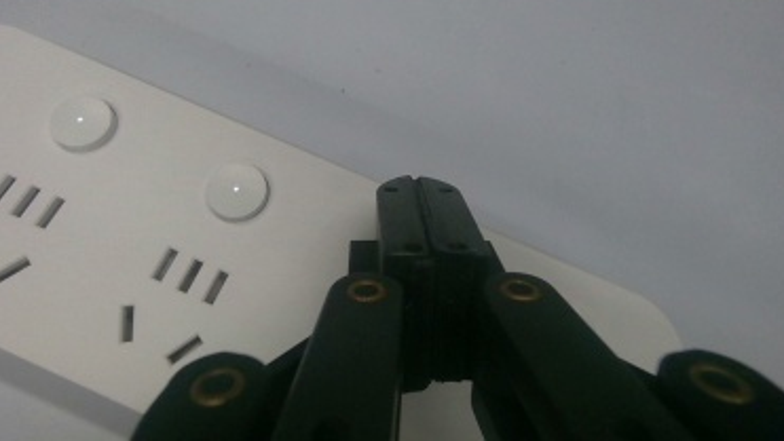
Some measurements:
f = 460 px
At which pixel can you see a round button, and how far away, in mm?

(237, 193), 108 mm

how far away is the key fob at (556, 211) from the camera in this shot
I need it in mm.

not in this picture

